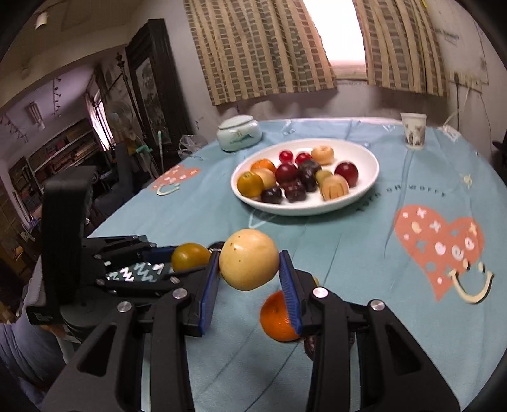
1. Sliding the camera sideways to centre the white plate seen at [345, 151], which way should it move, left or right?
a) right b) left
a)
2. Scanning the photo from top to bottom, which of the tangerine seen at [275, 322] or the dark purple fruit seen at [272, 195] would you reach first?
a) the dark purple fruit b) the tangerine
a)
3. If the two objects were actually the same size, which would look bigger in the image, the tangerine seen at [275, 322] or the dark purple fruit seen at [272, 195]?
a) the dark purple fruit b) the tangerine
b)
